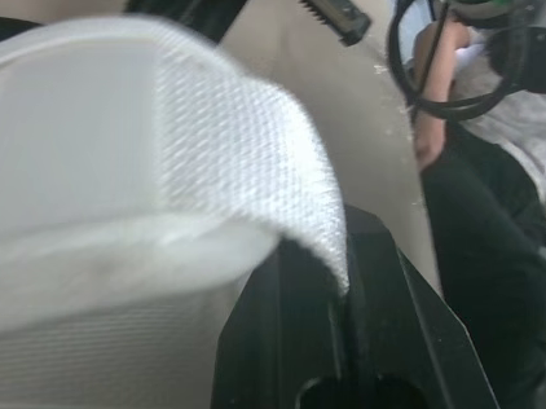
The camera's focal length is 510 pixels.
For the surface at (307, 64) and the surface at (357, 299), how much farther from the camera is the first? Estimated 26.3 cm.
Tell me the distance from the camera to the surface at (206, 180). Estimated at 6.1 cm.
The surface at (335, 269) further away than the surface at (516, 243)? no
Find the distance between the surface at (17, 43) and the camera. Depth: 8.3 cm.
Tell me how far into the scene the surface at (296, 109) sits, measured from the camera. I'd say 7.3 cm.
